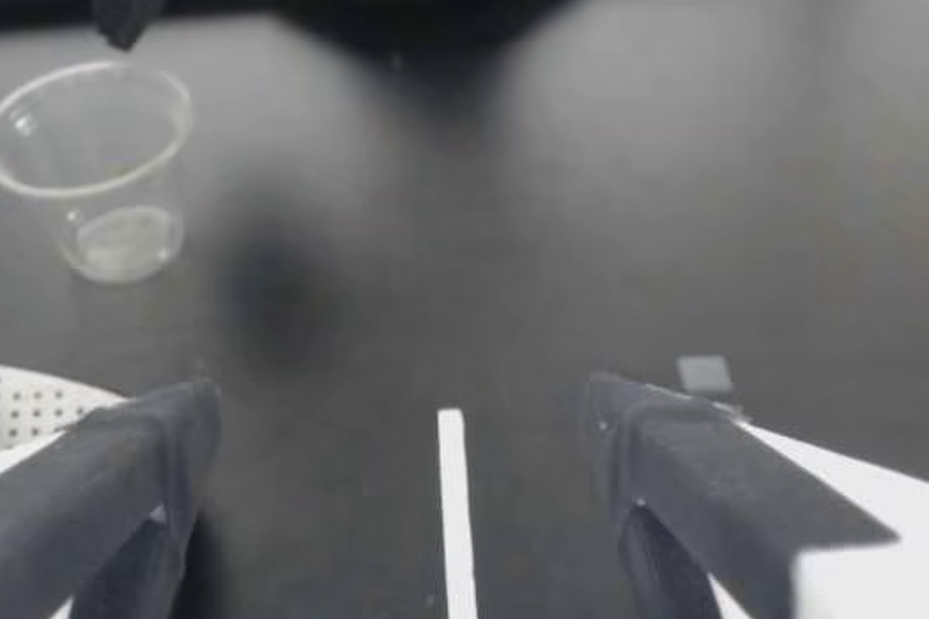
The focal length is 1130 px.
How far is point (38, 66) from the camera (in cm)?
61.3
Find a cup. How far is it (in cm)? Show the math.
Pixel: (85, 142)
Endpoints: (75, 269), (89, 65)
Apparent span = √((89 - 75)² + (269 - 65)²) = 204 px
Physical span ≈ 9.0 cm
Depth = focal length · physical span / apparent span = 1130 · 9.0 / 204 = 49.9 cm
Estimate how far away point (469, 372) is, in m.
0.455
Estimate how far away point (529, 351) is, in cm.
46.0
